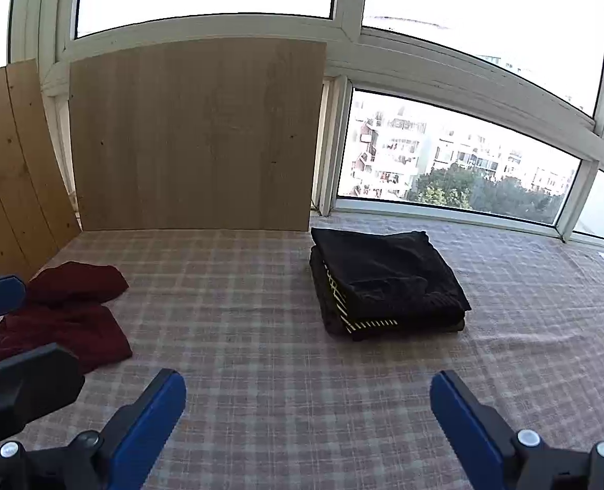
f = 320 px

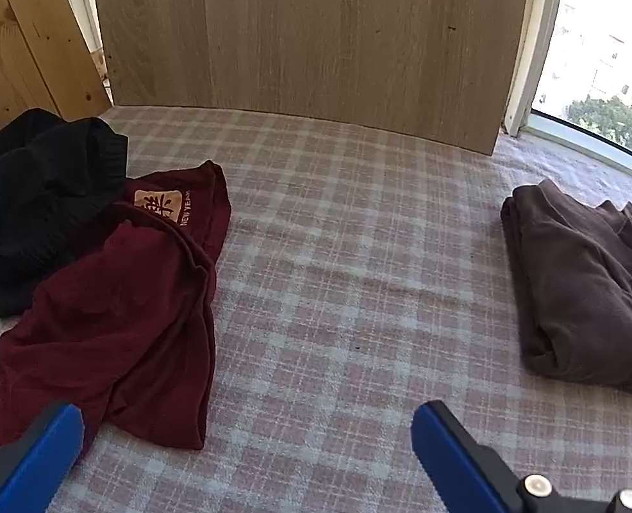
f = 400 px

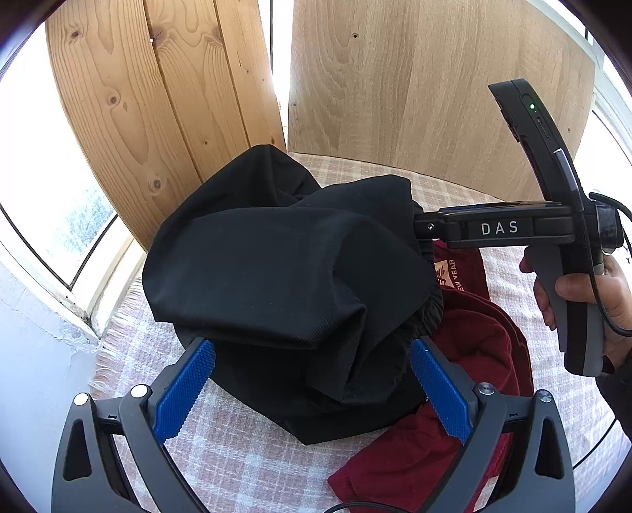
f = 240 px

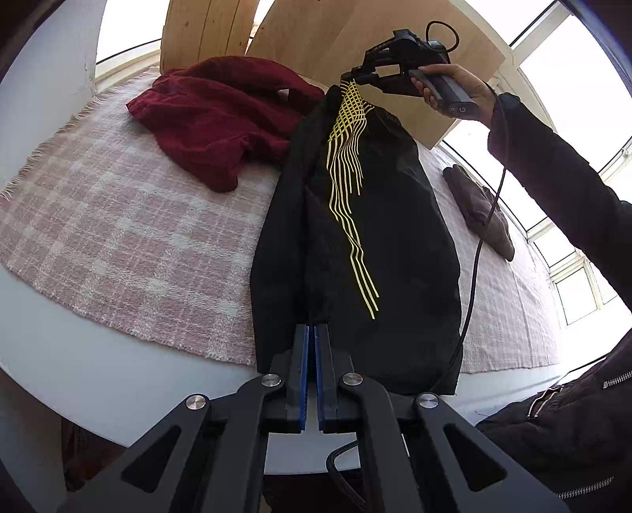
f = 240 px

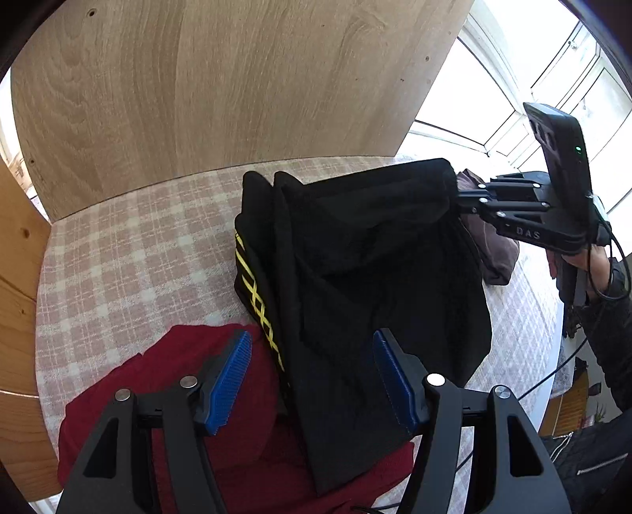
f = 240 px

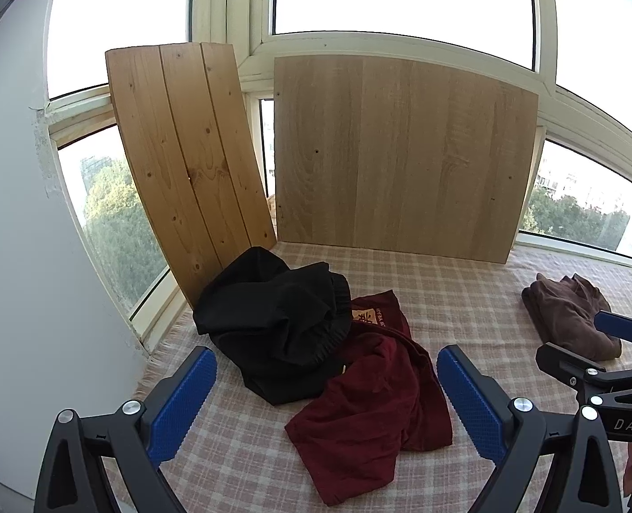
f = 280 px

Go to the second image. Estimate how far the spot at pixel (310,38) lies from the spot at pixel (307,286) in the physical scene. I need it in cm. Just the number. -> 29.1
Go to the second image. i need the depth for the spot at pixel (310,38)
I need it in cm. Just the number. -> 40.4
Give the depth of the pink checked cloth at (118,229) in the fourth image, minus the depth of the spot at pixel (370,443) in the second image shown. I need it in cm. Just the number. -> -8.7
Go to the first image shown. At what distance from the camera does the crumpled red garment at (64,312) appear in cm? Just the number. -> 40.4
